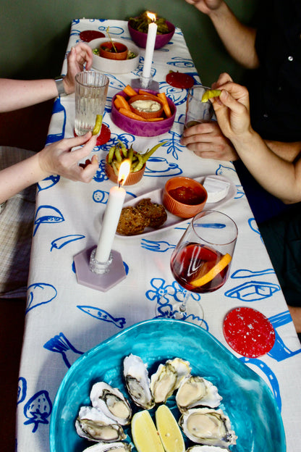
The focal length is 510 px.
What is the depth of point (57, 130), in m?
1.174
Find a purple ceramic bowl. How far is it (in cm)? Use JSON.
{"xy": [142, 124], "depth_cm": 120.3}
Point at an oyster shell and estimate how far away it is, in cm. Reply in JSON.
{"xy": [208, 427], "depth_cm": 71.1}
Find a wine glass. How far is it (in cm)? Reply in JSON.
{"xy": [200, 262], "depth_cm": 79.6}
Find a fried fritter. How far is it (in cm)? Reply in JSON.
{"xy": [132, 222], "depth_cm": 94.9}
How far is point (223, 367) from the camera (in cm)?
75.2
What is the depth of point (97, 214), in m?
0.992
